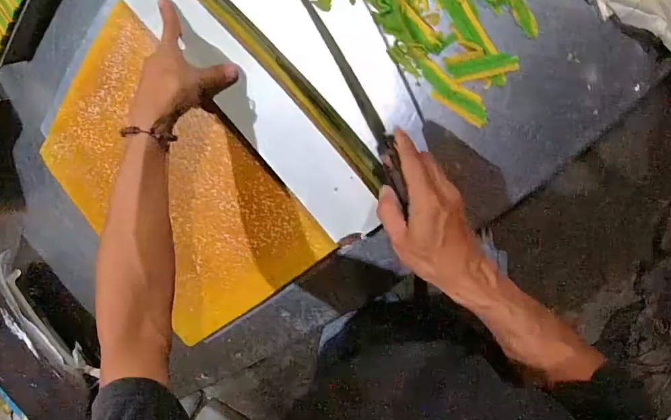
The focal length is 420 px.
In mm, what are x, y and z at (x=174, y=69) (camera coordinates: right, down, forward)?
(-151, -136, 360)

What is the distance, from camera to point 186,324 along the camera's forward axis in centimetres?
60.8

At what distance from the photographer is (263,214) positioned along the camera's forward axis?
19.65 inches

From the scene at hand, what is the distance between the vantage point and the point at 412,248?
35.5 cm

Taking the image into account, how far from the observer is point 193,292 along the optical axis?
22.78 inches

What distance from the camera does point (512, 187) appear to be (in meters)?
0.448

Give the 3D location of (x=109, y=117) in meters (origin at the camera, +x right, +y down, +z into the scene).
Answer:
(-0.318, -0.132, 0.515)

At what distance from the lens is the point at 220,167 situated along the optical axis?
497mm

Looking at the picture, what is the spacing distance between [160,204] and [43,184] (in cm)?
45.0

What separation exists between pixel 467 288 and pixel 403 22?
0.885 ft

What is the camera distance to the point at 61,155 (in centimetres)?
57.0

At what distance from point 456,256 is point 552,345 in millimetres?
131

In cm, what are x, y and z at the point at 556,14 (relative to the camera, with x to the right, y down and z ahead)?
(24.1, -19.9, 35.7)

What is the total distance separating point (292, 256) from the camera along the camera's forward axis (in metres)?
0.514

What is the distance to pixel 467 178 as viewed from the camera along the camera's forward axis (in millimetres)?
454
